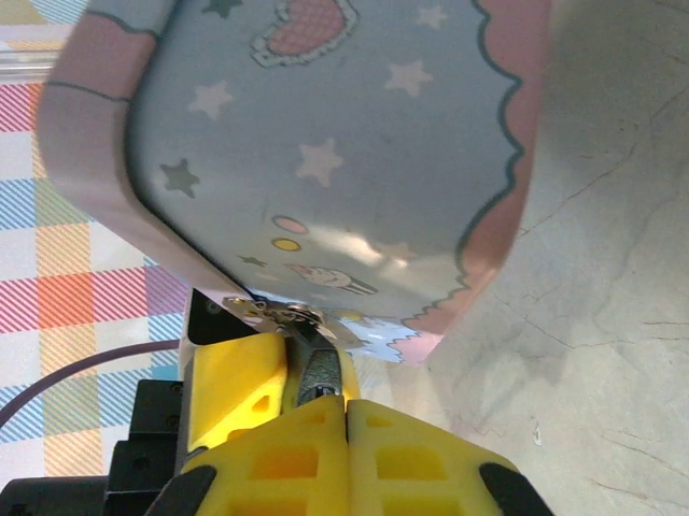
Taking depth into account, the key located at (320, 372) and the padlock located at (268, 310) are 2.2 cm apart.
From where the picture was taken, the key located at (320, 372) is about 11.3 cm away.
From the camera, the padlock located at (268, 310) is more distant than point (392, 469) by 4.4 cm.
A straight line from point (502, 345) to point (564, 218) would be 8.1 cm long.
